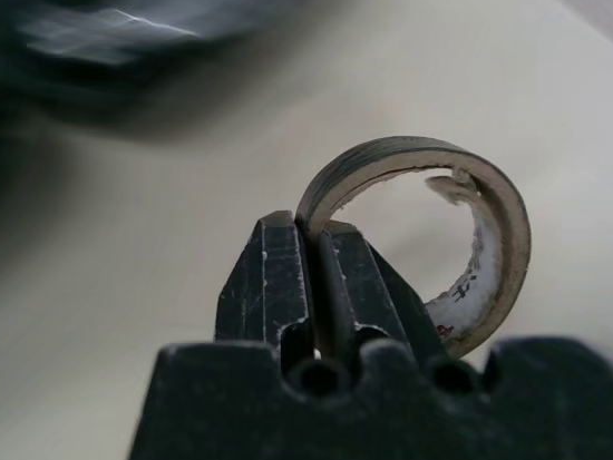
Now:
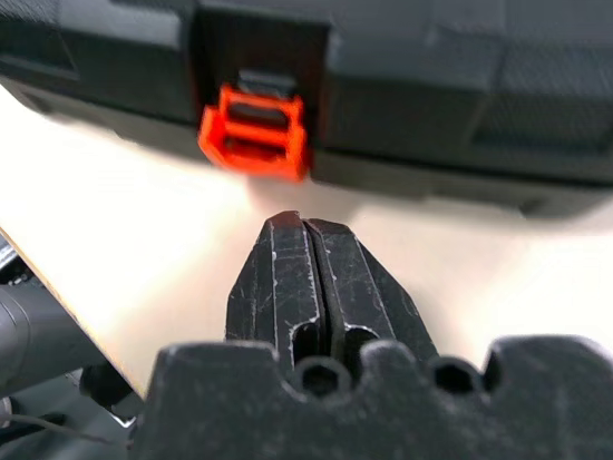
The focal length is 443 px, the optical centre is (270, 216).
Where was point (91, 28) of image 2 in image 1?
out of view
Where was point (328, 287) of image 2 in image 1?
on the gripper
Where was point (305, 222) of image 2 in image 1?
on the gripper
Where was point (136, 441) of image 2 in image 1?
on the gripper
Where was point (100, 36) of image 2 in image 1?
out of view
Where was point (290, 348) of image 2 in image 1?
on the gripper
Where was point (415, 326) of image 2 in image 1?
on the gripper
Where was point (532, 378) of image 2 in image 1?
on the gripper
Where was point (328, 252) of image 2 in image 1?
on the gripper
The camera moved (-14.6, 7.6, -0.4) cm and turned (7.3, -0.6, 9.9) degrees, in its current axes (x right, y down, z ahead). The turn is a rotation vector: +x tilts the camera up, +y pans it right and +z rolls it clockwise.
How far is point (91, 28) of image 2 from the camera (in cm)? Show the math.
Same point in image 1: out of view, so can't triangulate
Depth ~ 11.6 cm
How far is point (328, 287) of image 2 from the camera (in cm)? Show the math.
Same point in image 1: it moves with the camera, so can't triangulate
Depth ~ 6.9 cm
